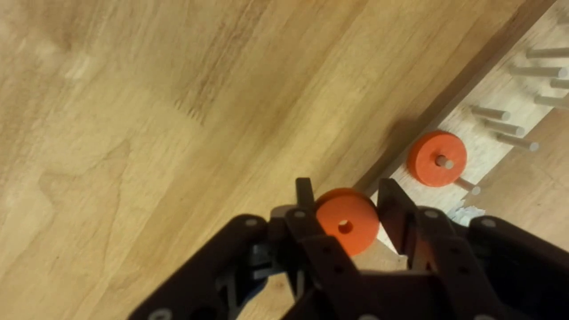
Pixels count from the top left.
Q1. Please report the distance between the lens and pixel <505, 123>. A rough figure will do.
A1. Estimated at 8in.

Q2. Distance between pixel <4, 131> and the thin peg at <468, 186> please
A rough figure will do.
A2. Close to 12in.

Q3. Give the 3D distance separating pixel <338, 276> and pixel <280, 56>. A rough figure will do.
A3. The distance is about 6in.

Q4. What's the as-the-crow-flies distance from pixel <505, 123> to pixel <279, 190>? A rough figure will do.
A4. Looks like 6in.

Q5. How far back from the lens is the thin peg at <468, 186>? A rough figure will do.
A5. Approximately 9in.

